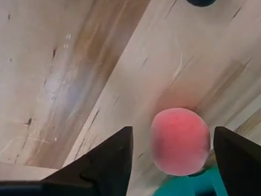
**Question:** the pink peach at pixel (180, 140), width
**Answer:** 29 mm

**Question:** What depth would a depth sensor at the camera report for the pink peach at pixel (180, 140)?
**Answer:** 99 mm

